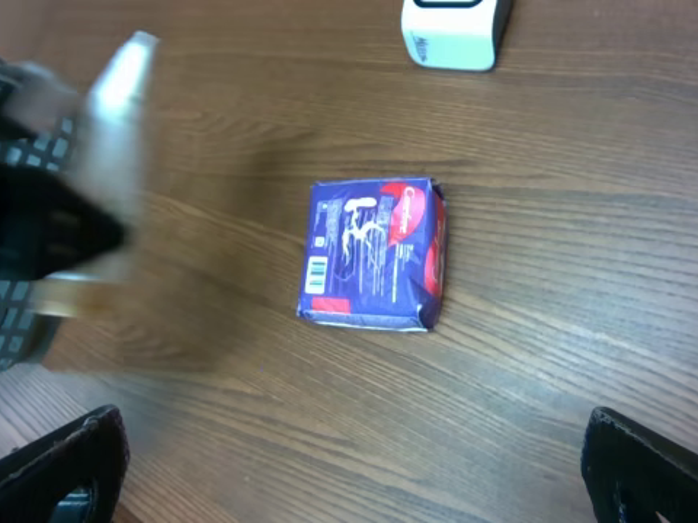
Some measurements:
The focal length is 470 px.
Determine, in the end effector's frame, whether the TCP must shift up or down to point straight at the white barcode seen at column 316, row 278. Down
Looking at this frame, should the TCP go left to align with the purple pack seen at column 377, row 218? No
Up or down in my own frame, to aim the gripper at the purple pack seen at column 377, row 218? Down
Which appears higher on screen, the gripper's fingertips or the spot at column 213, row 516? The gripper's fingertips
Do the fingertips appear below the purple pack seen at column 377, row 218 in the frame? Yes
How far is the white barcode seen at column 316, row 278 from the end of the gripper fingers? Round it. 0.33 meters
